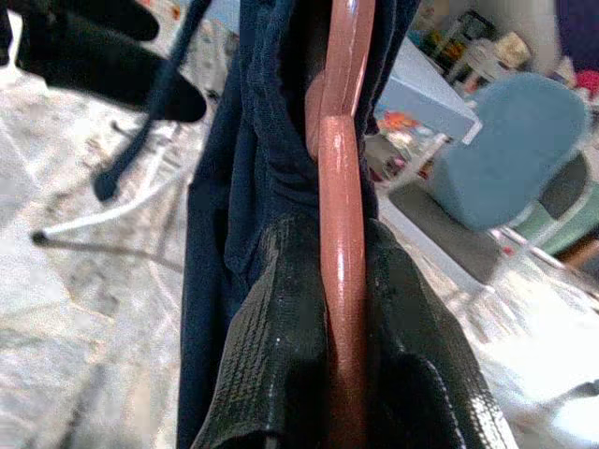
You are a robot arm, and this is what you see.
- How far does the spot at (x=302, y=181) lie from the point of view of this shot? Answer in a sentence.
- The camera sees the spot at (x=302, y=181) at a depth of 9.6 cm.
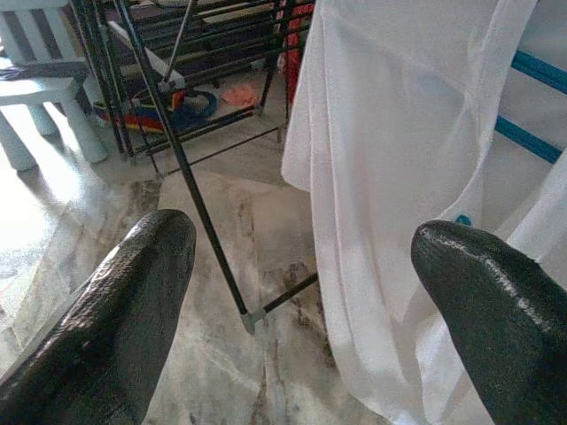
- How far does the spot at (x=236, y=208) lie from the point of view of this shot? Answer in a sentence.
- The camera sees the spot at (x=236, y=208) at a depth of 108.0 cm.
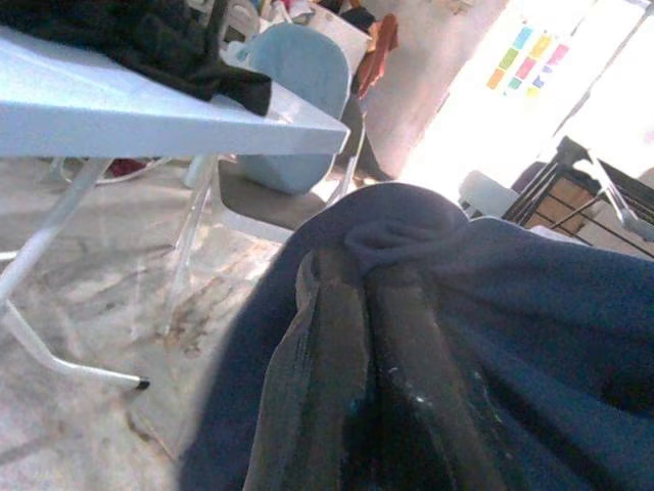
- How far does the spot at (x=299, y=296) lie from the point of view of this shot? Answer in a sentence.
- The camera sees the spot at (x=299, y=296) at a depth of 8.1 cm.
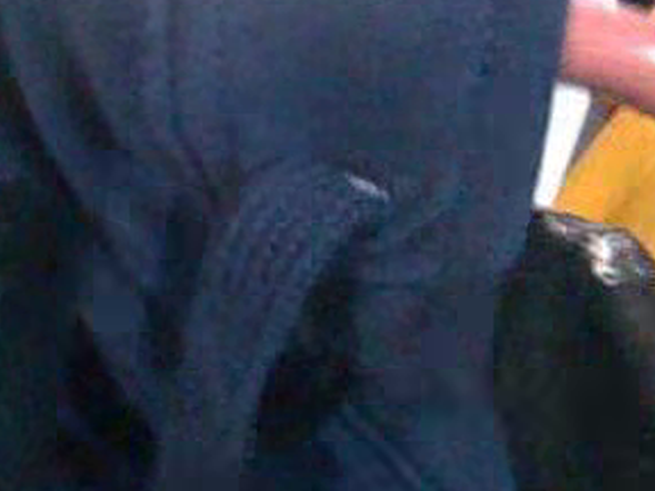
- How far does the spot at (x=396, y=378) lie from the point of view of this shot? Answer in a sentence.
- The camera sees the spot at (x=396, y=378) at a depth of 9.8 cm.
